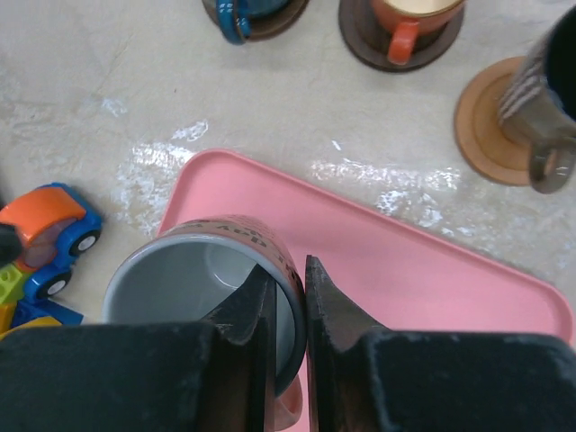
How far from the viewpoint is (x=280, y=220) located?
0.277 m

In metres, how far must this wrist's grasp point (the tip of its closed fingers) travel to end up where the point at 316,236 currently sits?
0.125

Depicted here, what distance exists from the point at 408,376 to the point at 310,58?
0.913ft

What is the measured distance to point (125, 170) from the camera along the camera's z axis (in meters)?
0.298

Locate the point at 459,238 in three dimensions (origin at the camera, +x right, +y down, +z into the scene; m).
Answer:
(0.121, 0.013, 0.260)

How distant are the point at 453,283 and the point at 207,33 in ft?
0.895

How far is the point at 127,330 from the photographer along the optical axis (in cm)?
3.4

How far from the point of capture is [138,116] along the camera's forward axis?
0.968ft

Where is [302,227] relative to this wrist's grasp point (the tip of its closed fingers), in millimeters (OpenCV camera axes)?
(7, -13, 125)

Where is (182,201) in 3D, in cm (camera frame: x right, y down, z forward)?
(-9.2, -1.7, 28.7)

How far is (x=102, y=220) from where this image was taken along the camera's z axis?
0.989ft

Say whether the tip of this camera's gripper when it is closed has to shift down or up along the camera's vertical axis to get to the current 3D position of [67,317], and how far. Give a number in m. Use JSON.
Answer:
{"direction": "down", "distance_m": 0.063}

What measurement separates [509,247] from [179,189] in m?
0.253

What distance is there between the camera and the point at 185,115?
28.9 centimetres

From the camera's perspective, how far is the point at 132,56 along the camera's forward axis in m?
0.294

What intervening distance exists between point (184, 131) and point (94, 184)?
0.306ft

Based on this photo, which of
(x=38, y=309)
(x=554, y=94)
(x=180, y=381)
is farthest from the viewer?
(x=38, y=309)

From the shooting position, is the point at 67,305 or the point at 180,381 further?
the point at 67,305

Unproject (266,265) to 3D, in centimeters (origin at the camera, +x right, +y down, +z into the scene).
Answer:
(-0.9, 1.4, 11.3)

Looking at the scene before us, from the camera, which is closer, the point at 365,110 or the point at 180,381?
the point at 180,381

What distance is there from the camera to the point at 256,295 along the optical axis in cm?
9.9

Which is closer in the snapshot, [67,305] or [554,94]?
[554,94]

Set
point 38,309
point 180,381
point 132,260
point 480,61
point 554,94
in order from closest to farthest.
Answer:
point 180,381
point 132,260
point 554,94
point 480,61
point 38,309

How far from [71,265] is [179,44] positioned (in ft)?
0.693

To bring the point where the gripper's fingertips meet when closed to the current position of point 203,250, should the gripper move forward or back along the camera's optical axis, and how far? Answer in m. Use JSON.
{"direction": "forward", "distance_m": 0.021}

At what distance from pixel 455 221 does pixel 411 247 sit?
37mm

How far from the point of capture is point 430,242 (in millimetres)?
258
